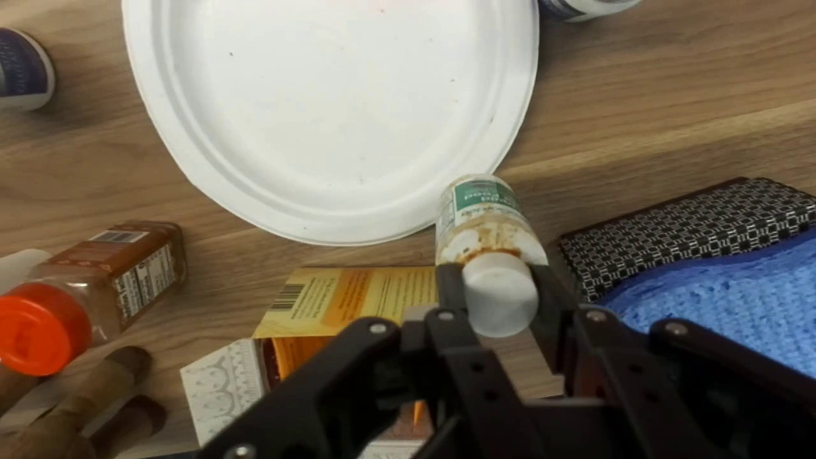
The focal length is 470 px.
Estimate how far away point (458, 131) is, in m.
0.271
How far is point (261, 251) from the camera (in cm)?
31.6
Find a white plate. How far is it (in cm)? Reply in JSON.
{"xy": [329, 104], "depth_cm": 27.5}
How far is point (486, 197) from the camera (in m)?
0.200
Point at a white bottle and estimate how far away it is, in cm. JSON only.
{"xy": [486, 236], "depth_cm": 17.0}
